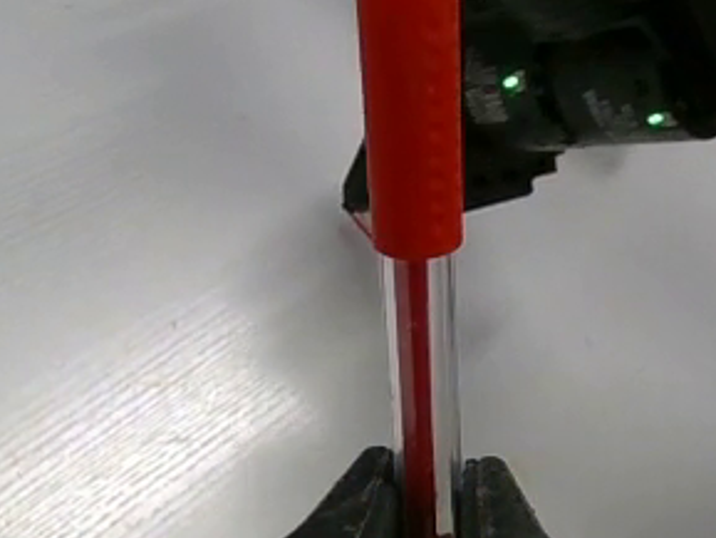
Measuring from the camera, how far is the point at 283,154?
52.0 cm

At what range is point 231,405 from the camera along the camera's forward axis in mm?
428

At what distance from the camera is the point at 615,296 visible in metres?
0.529

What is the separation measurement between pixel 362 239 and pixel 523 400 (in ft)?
0.380

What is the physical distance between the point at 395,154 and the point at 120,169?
0.397m

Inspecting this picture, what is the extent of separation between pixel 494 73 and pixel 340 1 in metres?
0.257

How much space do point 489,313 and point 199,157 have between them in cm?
16.5

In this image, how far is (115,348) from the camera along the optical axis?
1.408 ft

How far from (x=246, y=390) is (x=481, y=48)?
0.178 meters

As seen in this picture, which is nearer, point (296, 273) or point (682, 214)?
point (296, 273)

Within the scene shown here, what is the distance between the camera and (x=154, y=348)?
1.425 feet

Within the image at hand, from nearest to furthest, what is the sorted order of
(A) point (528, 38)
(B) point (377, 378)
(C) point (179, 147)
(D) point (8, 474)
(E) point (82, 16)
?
(A) point (528, 38), (D) point (8, 474), (B) point (377, 378), (C) point (179, 147), (E) point (82, 16)

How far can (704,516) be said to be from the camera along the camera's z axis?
460 mm

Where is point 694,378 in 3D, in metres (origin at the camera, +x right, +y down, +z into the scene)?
(0.183, 0.059, 0.509)

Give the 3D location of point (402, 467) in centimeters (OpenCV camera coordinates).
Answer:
(0.6, 2.7, 12.9)

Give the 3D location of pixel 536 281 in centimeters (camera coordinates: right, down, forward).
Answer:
(9.6, 0.7, 51.9)

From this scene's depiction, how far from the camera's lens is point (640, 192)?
0.582 meters

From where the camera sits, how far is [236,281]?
0.466 meters

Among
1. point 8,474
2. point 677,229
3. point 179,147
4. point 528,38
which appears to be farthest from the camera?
point 677,229

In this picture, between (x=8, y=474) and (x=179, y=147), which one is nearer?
(x=8, y=474)

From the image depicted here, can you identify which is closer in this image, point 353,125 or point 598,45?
point 598,45

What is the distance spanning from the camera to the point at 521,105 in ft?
1.198

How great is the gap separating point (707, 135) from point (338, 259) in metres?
0.210
